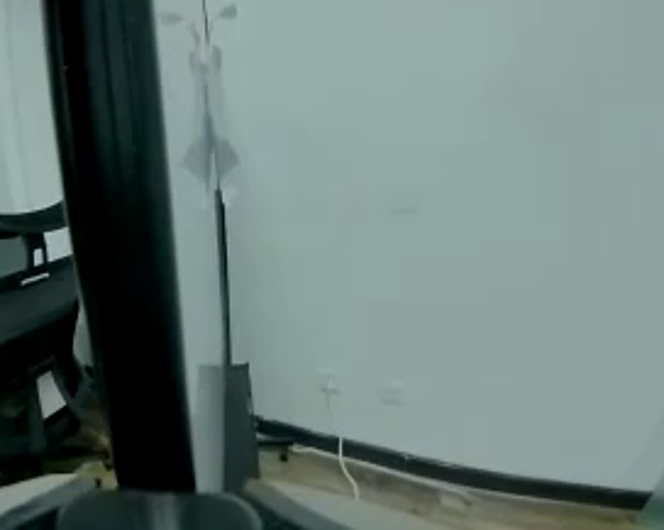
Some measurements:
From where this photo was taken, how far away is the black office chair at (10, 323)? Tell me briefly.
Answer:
The estimated depth of the black office chair at (10, 323) from the camera is 74.6 cm.
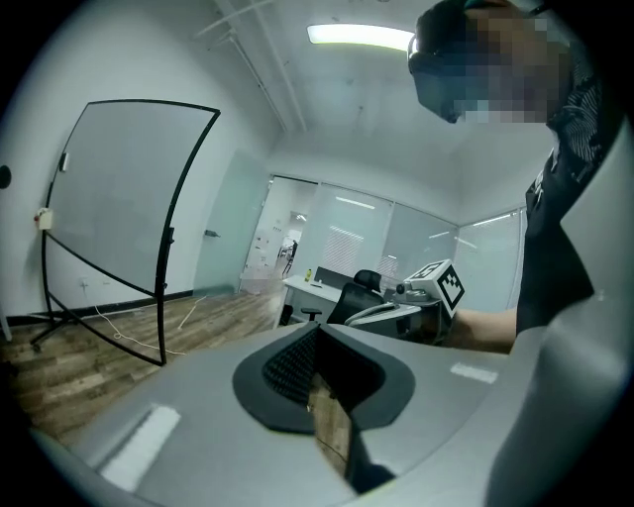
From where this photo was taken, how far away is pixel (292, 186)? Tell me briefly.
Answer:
The estimated depth of pixel (292, 186) from the camera is 264.4 cm.
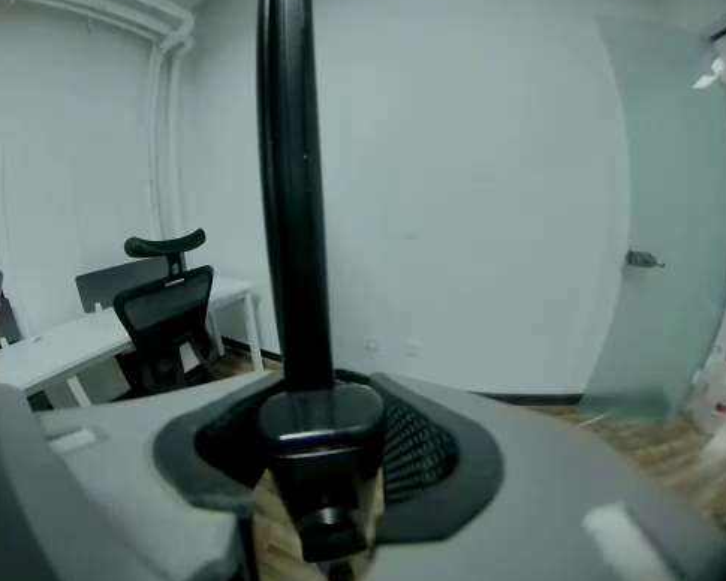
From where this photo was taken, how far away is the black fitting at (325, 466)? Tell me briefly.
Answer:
The estimated depth of the black fitting at (325, 466) from the camera is 7.2 cm.
